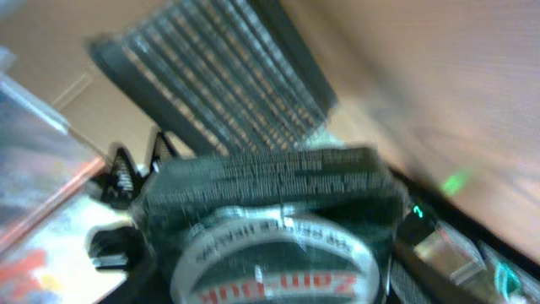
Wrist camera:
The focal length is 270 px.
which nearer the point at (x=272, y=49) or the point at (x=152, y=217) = The point at (x=152, y=217).
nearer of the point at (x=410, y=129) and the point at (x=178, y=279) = The point at (x=178, y=279).
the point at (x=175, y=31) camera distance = 41.4 cm.
